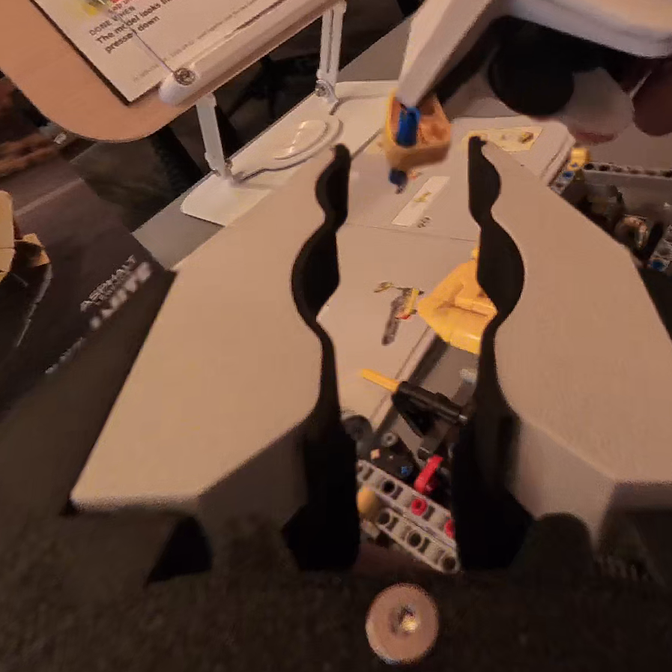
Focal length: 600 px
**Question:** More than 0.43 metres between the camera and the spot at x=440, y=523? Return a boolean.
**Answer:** false

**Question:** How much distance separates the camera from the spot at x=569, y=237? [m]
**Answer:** 0.096 metres

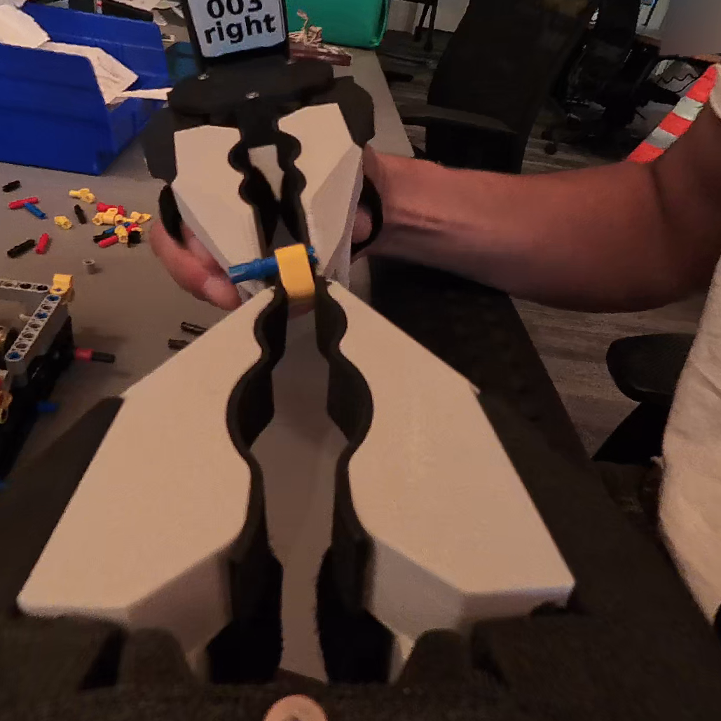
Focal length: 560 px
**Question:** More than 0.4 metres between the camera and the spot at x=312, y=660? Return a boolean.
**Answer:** false

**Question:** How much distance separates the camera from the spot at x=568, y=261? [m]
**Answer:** 0.354 metres

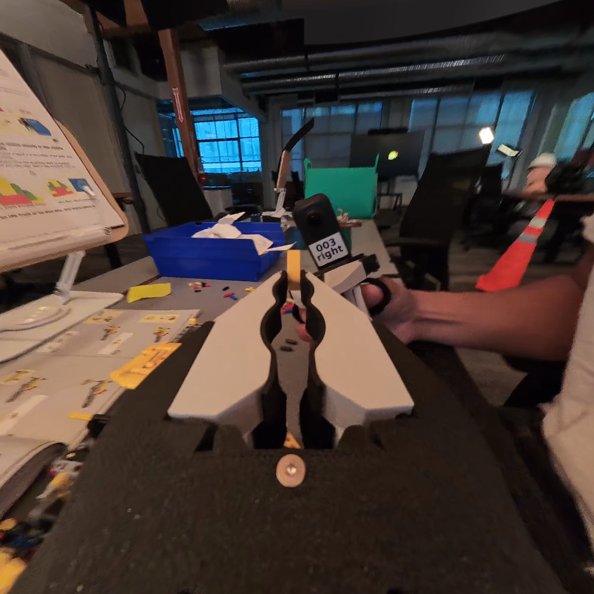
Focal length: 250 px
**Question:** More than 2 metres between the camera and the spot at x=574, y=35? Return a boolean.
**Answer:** true

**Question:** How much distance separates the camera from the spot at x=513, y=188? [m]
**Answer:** 4.695 metres

